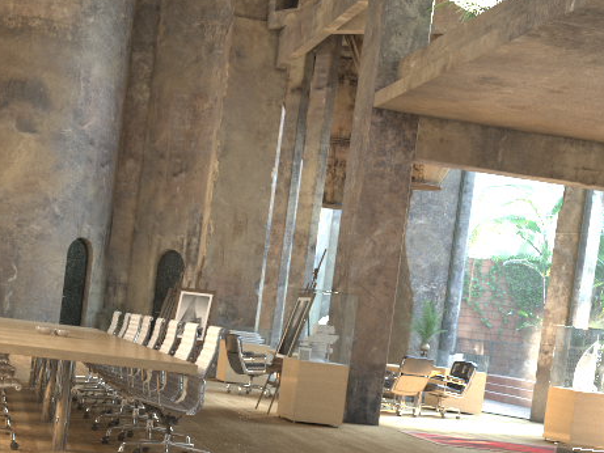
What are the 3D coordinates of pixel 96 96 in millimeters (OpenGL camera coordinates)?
(-4869, 3060, -27499)

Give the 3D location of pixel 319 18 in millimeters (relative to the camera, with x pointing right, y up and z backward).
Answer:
(237, 3213, -18741)

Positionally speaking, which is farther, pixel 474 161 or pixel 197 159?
pixel 197 159

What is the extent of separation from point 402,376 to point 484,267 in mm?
21831

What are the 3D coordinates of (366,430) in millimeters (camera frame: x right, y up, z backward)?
(754, -2372, -13372)

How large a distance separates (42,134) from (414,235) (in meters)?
9.84

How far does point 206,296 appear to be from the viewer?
19.1 meters

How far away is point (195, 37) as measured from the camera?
1113 inches

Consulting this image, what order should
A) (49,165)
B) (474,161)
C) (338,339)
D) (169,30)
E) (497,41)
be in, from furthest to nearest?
1. (338,339)
2. (169,30)
3. (49,165)
4. (474,161)
5. (497,41)

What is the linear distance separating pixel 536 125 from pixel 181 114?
1498cm

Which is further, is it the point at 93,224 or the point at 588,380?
the point at 588,380

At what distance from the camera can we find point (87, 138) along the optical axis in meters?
27.3

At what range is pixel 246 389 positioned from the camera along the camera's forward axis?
17383 mm

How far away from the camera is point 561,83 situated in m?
12.2

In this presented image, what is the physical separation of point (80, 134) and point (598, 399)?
15741mm

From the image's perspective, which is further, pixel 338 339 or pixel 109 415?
pixel 338 339

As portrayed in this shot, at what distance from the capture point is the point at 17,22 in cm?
2655

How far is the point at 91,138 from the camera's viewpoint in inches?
1079

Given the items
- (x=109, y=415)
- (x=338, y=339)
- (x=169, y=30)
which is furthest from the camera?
(x=338, y=339)

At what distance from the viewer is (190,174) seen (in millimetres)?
27861

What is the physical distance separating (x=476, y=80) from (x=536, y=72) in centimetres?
78

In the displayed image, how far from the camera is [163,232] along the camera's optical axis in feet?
91.9

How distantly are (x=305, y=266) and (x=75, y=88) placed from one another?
941cm
